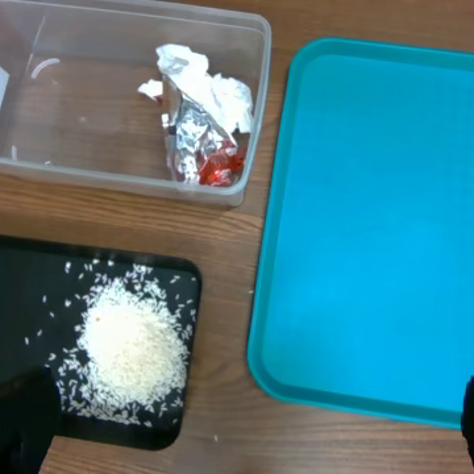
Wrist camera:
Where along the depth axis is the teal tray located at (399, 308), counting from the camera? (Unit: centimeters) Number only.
45.8

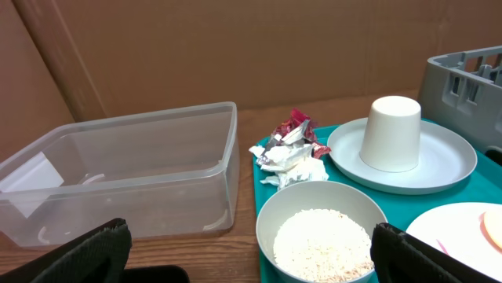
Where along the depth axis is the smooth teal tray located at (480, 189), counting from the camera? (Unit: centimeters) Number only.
30.2

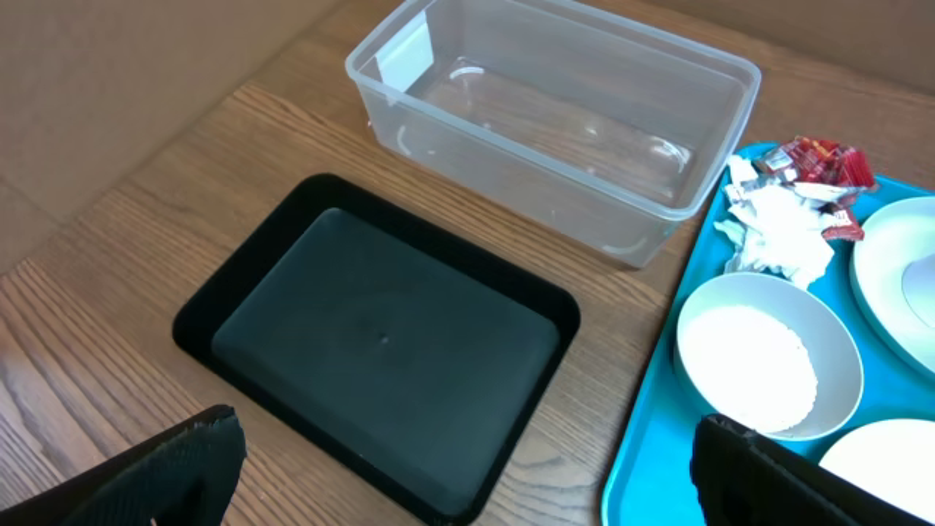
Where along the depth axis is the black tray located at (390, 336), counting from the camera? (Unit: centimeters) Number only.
39.0

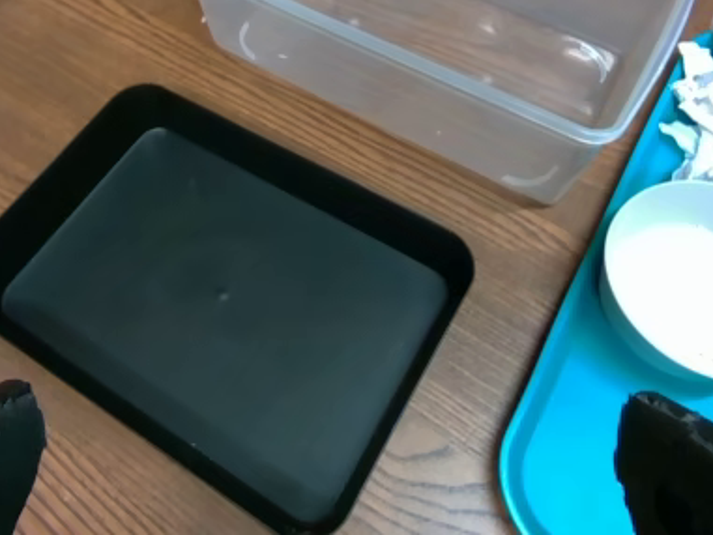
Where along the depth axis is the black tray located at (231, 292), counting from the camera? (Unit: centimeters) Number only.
39.0

